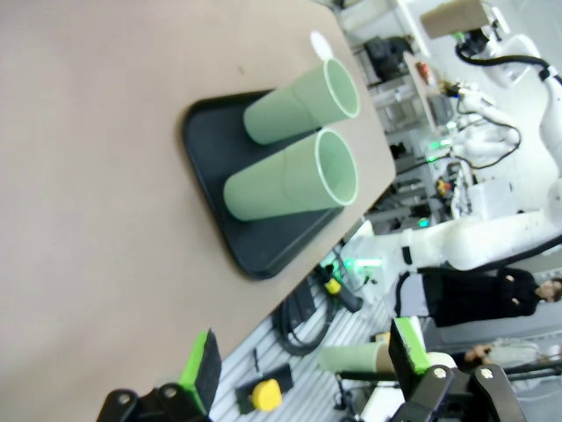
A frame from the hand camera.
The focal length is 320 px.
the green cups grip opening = 7.3 cm
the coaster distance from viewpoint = 76.2 cm
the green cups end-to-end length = 17.2 cm
